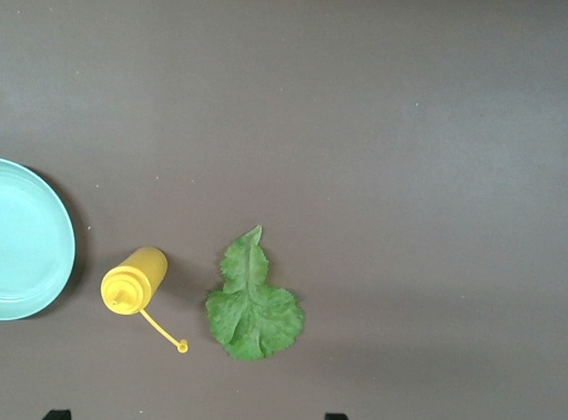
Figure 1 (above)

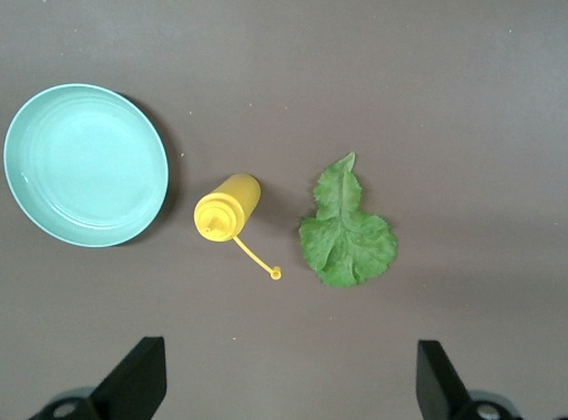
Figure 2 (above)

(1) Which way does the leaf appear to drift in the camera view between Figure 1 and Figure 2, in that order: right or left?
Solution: Right.
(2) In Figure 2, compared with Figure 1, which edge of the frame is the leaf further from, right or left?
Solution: Left.
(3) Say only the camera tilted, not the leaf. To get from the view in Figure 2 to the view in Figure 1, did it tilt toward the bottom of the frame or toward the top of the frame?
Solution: Toward the top of the frame.
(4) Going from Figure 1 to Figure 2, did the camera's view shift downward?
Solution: Yes.
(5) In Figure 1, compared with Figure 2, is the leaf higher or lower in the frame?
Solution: Lower.
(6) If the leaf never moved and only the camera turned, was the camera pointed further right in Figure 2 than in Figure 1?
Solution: No.
